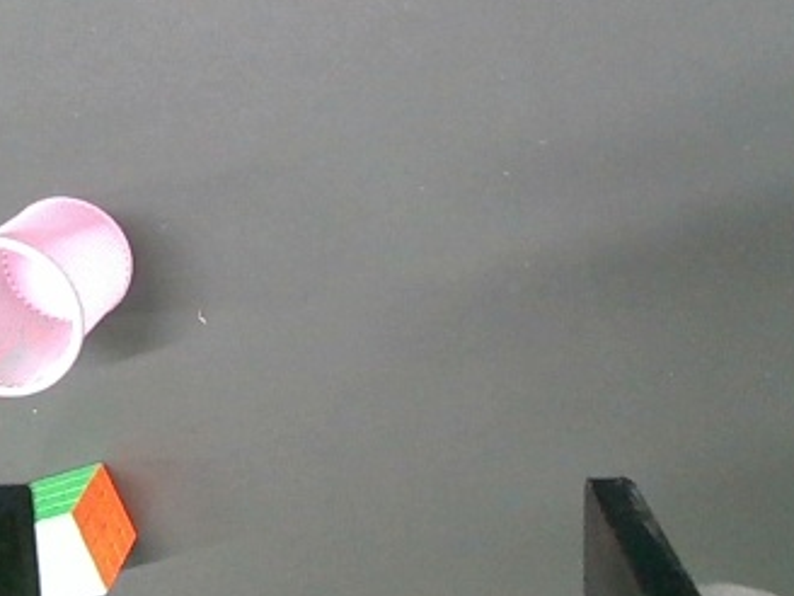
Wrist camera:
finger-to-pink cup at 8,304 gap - 17.1 in
